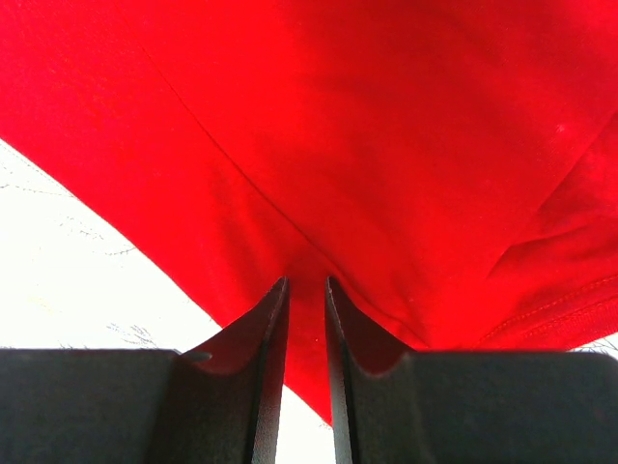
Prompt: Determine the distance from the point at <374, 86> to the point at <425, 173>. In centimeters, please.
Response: 3.4

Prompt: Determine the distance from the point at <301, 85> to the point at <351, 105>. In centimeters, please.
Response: 1.7

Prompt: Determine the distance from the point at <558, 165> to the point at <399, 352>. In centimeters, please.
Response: 8.7

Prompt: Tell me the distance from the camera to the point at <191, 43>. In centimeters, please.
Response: 12.1

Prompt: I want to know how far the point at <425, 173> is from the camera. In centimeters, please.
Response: 12.8

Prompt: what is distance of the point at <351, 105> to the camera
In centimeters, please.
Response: 12.0

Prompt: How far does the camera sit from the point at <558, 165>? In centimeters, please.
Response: 11.9

